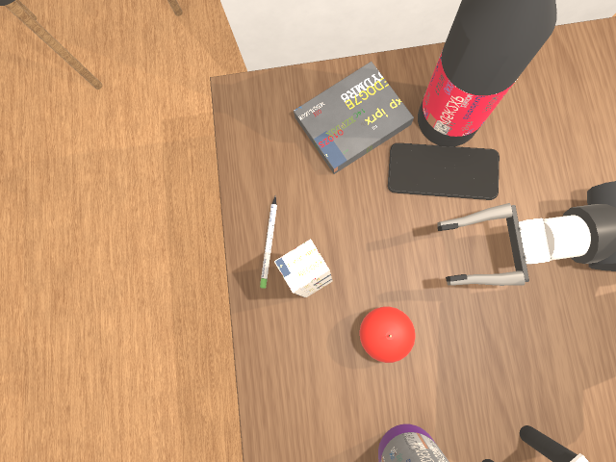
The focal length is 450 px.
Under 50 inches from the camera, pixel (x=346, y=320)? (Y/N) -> Y
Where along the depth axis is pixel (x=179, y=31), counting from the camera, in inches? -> 61.2
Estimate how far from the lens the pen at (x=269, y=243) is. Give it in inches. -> 24.5
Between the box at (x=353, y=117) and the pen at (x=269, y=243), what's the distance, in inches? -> 8.4
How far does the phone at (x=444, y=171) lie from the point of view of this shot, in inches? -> 24.5
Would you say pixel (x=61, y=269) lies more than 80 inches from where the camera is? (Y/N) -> N
